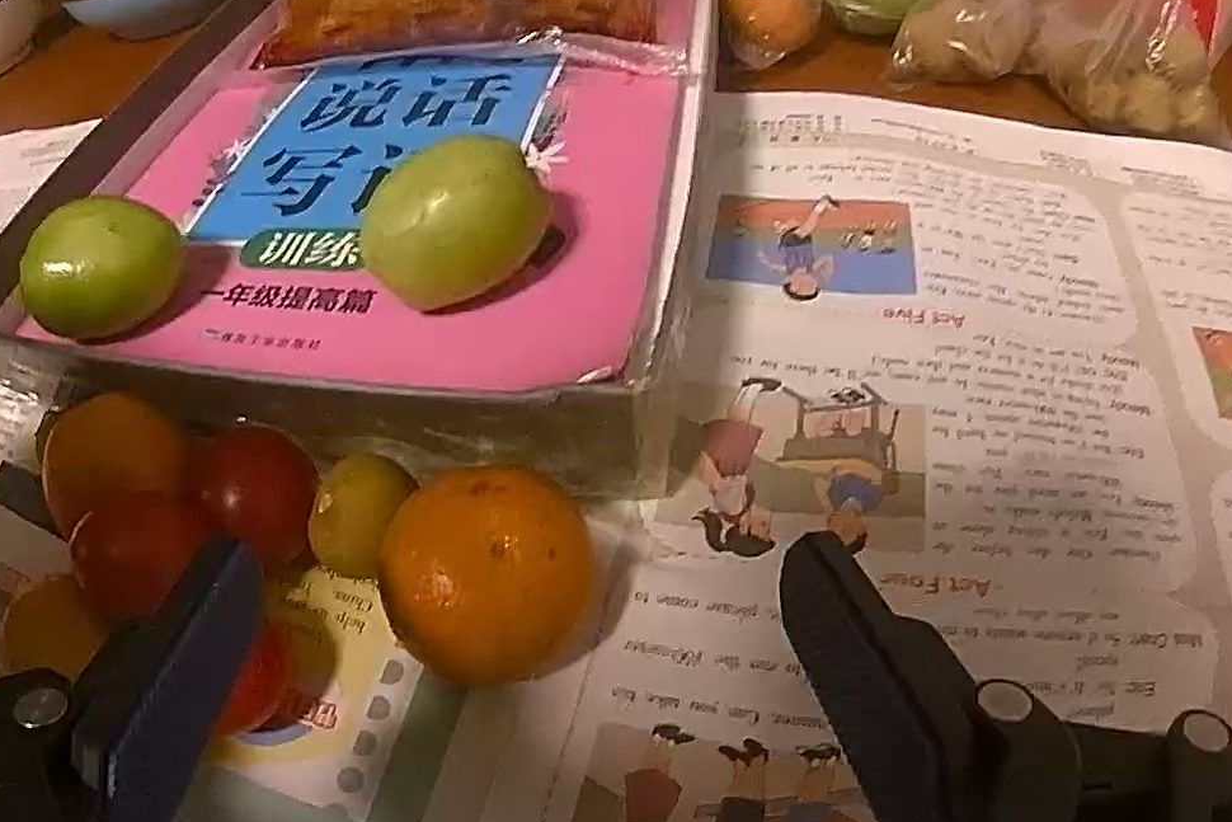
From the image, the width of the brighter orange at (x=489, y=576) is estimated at 39 mm.
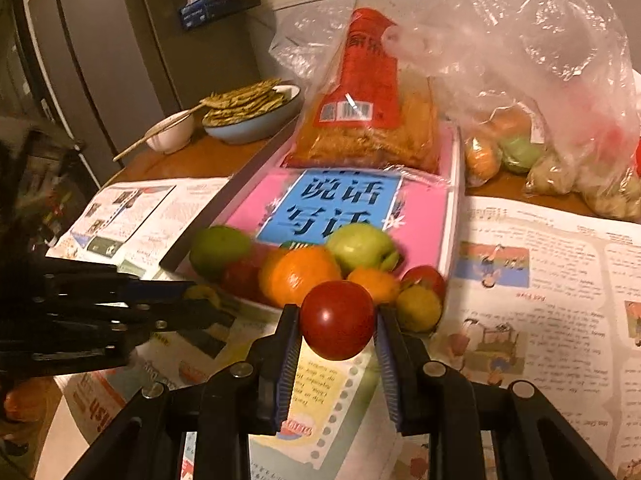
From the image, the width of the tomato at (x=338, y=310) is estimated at 28 mm.
